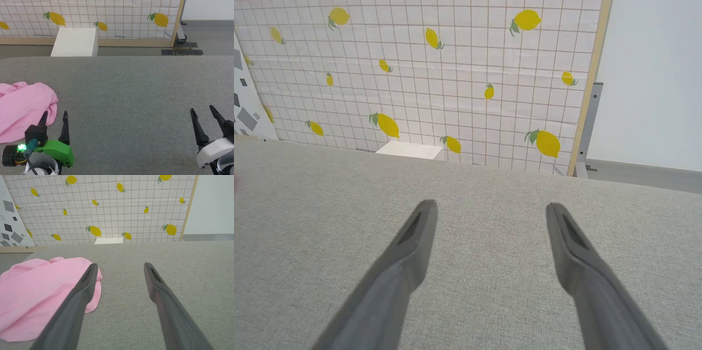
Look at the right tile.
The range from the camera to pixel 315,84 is 1.06 metres.
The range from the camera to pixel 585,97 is 0.80 metres.
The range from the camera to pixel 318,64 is 1.01 metres.
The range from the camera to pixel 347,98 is 1.05 metres.
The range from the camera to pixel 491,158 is 0.99 metres.
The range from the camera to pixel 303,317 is 0.24 metres.
